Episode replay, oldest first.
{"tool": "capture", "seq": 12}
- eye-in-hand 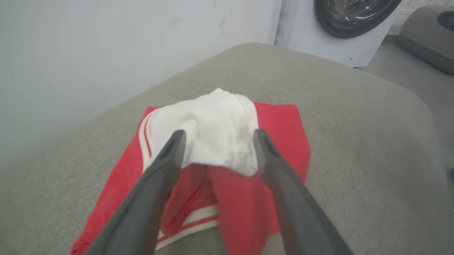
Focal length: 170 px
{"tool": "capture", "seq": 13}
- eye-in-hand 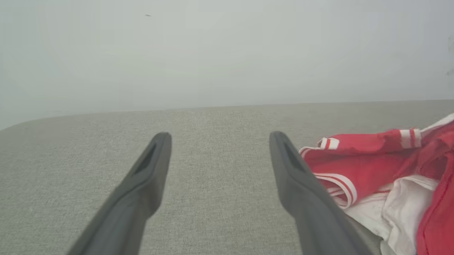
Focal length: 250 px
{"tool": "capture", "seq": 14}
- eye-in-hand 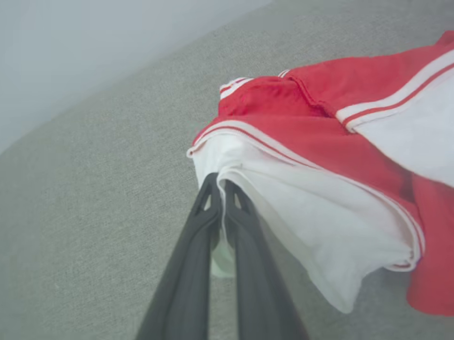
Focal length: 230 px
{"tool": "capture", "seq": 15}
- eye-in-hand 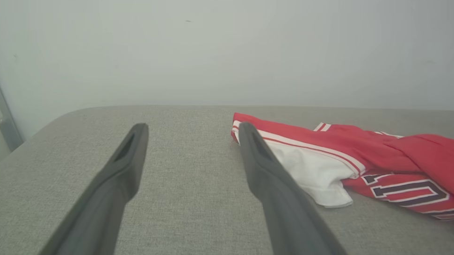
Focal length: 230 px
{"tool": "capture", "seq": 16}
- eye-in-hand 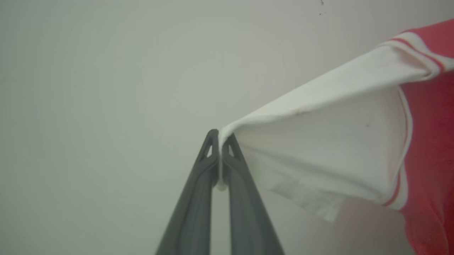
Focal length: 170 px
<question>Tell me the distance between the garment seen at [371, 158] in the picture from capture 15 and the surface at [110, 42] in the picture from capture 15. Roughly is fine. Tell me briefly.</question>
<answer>It comes to 61 cm.</answer>
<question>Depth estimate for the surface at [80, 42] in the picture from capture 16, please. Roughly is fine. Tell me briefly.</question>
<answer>Approximately 32 cm.</answer>
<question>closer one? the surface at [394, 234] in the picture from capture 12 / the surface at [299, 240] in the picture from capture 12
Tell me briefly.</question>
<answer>The surface at [299, 240] in the picture from capture 12 is closest.</answer>
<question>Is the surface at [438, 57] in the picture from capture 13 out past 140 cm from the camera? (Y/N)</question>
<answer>N</answer>
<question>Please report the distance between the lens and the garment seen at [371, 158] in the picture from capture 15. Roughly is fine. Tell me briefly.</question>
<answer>Close to 28 cm.</answer>
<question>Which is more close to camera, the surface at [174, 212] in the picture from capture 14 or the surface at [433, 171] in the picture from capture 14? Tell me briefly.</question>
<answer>The surface at [433, 171] in the picture from capture 14 is closer to the camera.</answer>
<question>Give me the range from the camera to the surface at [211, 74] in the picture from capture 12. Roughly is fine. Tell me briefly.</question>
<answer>Close to 39 cm.</answer>
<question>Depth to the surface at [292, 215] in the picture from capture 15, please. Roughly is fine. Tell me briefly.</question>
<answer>Roughly 7 cm.</answer>
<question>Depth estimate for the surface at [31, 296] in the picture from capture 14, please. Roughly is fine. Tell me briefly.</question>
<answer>24 cm or so.</answer>
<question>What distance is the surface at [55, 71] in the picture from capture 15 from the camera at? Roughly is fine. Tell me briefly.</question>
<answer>Depth: 60 cm.</answer>
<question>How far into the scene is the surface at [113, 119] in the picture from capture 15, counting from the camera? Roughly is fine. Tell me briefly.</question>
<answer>The depth is 43 cm.</answer>
